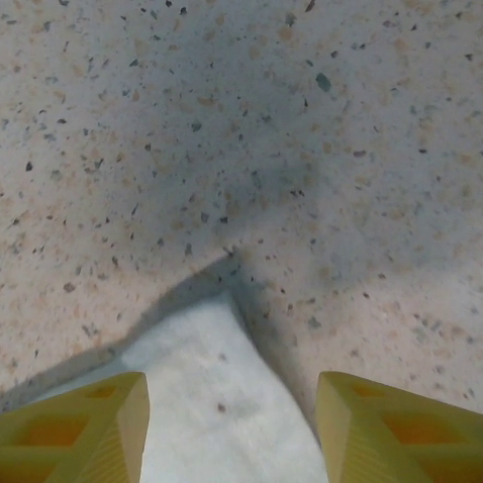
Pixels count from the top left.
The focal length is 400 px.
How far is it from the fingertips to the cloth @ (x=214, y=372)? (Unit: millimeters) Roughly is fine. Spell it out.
thirty millimetres
